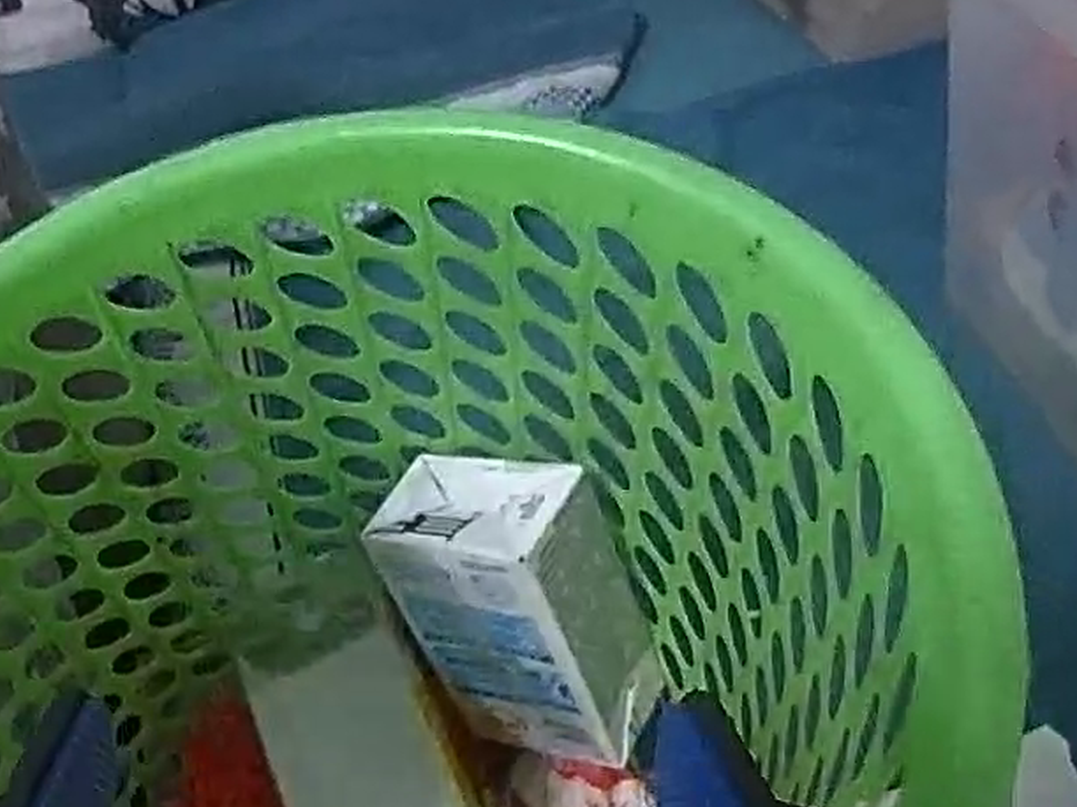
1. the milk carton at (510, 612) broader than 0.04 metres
yes
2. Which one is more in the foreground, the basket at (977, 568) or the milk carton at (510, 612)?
the basket
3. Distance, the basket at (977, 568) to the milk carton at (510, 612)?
0.167 metres
